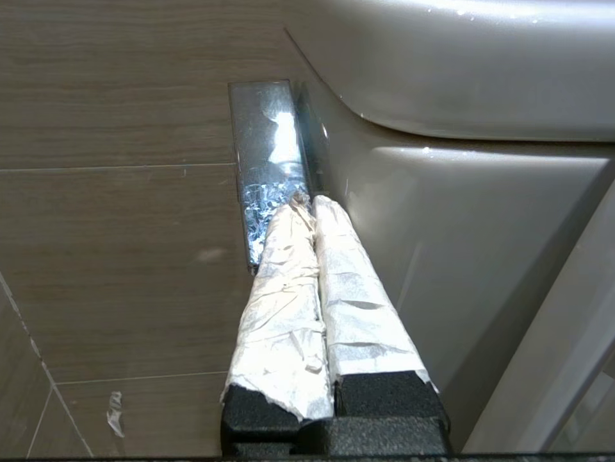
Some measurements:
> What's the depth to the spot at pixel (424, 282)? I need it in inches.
5.2 in
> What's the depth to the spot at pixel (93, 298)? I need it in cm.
45.1 cm
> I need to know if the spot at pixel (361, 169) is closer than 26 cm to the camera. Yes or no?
yes
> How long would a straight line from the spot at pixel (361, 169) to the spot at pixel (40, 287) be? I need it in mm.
443 mm
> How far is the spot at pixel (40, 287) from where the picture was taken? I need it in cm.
42.9 cm
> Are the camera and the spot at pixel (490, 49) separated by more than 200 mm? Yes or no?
no
